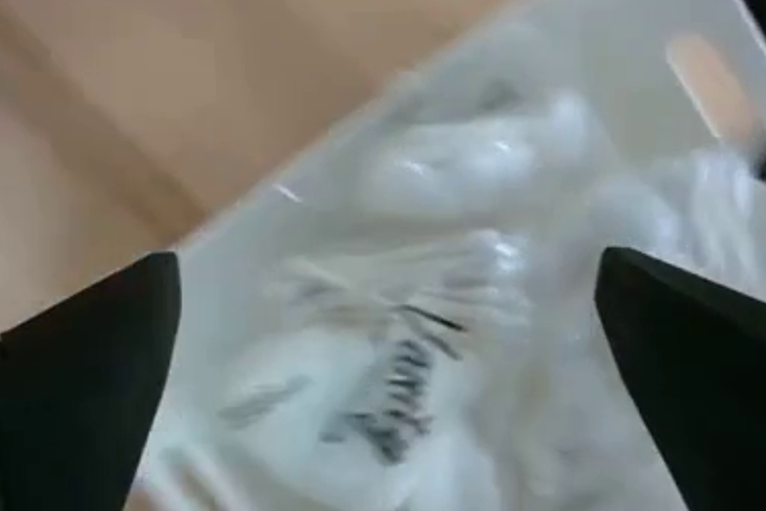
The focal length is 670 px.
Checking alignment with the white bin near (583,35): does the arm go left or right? From what I can see, right.
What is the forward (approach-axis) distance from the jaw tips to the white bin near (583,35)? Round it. It's 5 inches.
